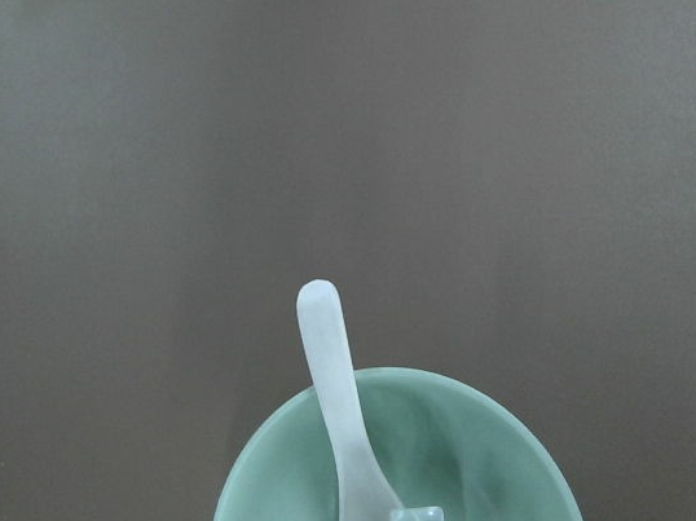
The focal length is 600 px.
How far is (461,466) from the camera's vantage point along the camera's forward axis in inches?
9.34

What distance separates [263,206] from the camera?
32.5cm

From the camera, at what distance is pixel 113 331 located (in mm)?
323

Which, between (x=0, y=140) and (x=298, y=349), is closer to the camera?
(x=298, y=349)

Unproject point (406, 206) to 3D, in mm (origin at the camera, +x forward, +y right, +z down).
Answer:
(305, 30, -28)

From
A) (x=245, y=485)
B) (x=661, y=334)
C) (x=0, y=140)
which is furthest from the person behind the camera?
(x=0, y=140)

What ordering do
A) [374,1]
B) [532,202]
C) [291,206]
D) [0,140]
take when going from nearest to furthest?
[532,202] → [291,206] → [374,1] → [0,140]

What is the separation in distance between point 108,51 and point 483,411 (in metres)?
0.331

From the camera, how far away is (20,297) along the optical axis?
0.345 m

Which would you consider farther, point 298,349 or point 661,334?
point 298,349

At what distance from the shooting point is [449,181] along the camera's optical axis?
304mm

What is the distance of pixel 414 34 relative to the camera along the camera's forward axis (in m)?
0.337

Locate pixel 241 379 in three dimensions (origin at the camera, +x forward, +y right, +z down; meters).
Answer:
(0.297, -0.053, 0.059)

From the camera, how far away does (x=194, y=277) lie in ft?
1.055

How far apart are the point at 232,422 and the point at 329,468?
66 millimetres

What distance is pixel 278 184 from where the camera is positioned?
12.89 inches

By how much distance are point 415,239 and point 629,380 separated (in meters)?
0.115

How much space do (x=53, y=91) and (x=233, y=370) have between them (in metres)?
0.233

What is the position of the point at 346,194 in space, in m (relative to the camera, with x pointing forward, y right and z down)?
(0.316, -0.001, -0.035)

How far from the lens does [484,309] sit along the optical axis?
0.279 meters

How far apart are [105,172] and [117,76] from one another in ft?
0.223

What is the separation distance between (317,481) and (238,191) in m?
0.162

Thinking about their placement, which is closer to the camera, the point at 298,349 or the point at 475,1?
the point at 298,349
